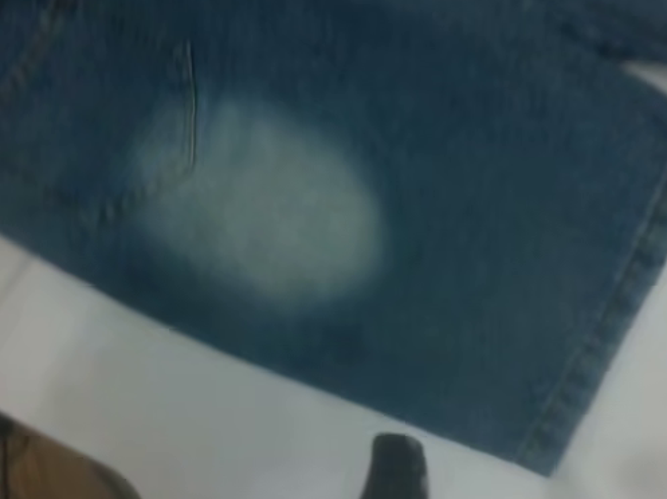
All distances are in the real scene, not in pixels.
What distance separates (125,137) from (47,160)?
4.8 centimetres

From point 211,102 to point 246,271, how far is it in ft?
0.325

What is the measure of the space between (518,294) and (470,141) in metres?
0.082

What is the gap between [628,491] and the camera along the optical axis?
0.360 metres

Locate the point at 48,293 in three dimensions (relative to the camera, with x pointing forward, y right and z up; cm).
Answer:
(45.3, -15.7, -2.4)

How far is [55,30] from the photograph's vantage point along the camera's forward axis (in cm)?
48.9

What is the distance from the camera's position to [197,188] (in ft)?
1.451

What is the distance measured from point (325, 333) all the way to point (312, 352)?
1.2cm

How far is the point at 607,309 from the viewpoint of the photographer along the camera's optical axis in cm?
38.0

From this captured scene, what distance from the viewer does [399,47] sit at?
17.08 inches

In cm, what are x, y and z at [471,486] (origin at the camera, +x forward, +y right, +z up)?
(10.4, 1.8, -3.0)

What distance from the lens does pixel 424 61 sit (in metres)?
0.428

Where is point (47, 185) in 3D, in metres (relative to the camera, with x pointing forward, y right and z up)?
(0.465, -0.162, 0.036)

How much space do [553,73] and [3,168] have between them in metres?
0.309

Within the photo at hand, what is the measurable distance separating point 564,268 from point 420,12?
0.155 m

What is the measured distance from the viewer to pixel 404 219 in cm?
41.1

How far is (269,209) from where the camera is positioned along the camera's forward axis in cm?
43.0

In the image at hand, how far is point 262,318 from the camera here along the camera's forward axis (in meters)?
0.418
